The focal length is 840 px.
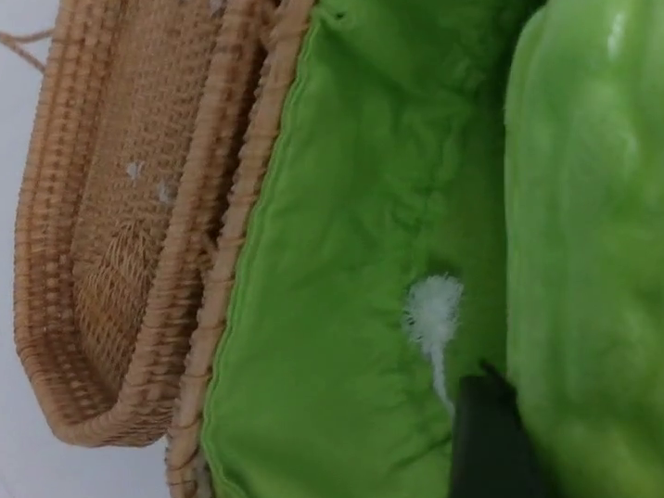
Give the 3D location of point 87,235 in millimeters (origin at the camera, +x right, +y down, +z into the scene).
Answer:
(-108, -6, 374)

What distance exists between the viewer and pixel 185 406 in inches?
9.39

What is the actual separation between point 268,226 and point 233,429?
0.060m

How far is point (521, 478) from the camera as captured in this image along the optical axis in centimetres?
9.1

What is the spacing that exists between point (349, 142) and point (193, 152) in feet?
0.151

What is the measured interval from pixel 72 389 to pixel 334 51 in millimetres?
186

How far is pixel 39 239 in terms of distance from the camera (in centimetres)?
39.0

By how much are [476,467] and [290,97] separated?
0.146 metres

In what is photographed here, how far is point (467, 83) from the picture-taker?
0.887 feet

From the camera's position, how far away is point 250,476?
244 mm

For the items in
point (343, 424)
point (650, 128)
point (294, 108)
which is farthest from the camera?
point (343, 424)

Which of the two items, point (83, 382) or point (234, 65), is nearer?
point (234, 65)

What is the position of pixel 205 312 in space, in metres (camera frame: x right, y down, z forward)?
(-0.036, 0.018, 0.237)

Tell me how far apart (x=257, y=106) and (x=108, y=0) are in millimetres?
187

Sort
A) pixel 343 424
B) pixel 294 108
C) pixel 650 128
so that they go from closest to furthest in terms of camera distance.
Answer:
1. pixel 650 128
2. pixel 294 108
3. pixel 343 424

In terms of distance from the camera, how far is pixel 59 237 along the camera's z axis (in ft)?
1.270

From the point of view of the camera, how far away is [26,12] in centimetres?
46.6

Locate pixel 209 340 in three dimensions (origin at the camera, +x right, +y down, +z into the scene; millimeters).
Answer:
(-35, 26, 239)

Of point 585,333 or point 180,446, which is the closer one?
point 585,333

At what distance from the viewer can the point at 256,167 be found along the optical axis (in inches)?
8.92

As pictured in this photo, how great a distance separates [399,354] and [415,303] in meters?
0.019

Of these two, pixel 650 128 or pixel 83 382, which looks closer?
pixel 650 128

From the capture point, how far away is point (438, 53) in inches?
9.95
